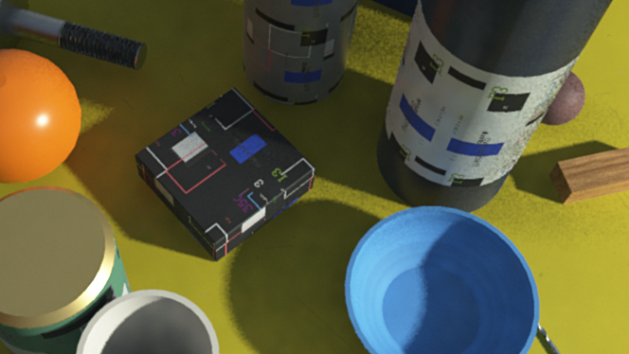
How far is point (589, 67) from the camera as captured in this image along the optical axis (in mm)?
611

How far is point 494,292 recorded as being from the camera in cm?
50.7

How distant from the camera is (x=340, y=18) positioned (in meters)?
0.499

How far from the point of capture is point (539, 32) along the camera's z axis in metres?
0.377

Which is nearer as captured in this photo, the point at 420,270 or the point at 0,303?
the point at 0,303

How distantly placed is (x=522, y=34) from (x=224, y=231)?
211mm

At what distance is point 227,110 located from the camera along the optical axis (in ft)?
1.753

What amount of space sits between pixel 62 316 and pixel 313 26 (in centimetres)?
22.4

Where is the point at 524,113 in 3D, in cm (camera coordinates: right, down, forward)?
(11.0, -3.4, 44.0)

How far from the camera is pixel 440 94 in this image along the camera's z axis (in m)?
0.439

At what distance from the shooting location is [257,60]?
539mm

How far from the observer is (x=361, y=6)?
0.622 meters

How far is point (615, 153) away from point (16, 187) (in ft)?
1.287

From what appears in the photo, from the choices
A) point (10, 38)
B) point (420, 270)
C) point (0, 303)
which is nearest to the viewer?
point (0, 303)

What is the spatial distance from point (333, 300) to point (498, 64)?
0.185 m

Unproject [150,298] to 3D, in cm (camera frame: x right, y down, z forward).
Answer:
(-7.8, 5.8, 39.3)

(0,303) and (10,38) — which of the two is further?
(10,38)
